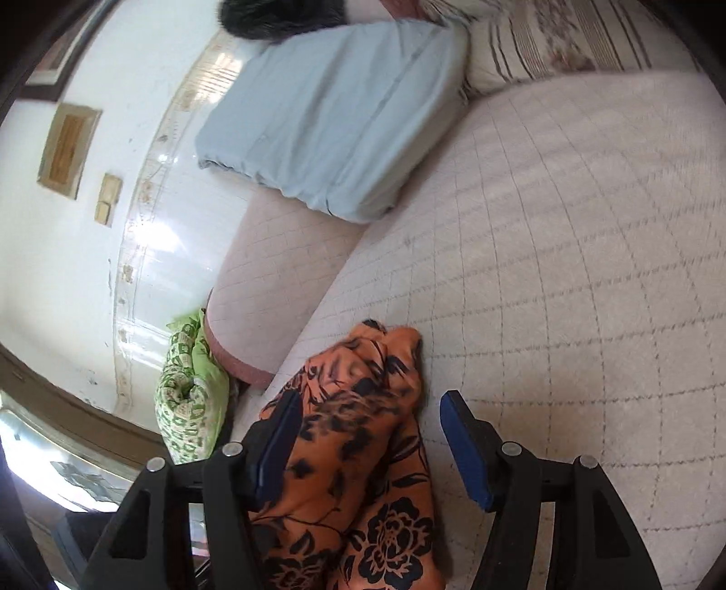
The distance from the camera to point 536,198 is 18.9 cm.
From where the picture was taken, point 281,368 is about 60.3 cm away.
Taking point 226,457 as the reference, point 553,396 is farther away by 6.5 cm.
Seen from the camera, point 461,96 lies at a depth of 30.4 cm.
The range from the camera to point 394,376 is 22.5 cm.
